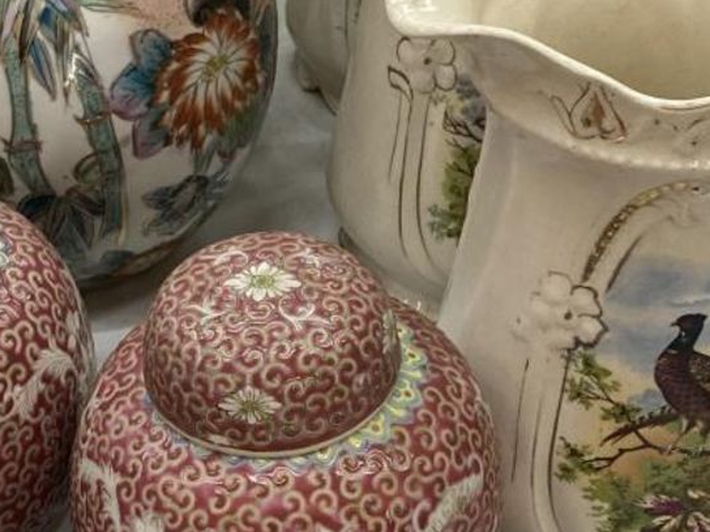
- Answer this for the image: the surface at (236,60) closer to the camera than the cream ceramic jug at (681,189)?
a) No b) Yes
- a)
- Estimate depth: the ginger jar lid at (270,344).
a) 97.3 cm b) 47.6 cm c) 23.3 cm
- a)
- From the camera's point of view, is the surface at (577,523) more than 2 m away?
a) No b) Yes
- a)
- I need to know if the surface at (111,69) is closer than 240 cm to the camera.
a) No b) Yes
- b)
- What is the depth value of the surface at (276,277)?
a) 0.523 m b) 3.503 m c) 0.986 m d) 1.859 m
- c)
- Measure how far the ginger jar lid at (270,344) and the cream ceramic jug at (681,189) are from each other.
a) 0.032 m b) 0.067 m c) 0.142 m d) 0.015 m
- c)
